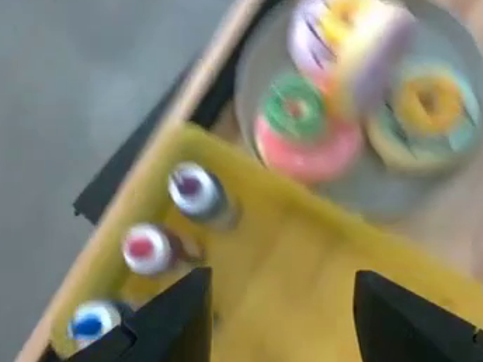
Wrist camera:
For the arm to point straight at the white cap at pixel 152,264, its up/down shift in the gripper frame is 70 millimeters down.
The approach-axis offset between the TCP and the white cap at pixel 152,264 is 158 millimeters.
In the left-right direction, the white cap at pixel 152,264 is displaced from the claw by 72 millimeters left.
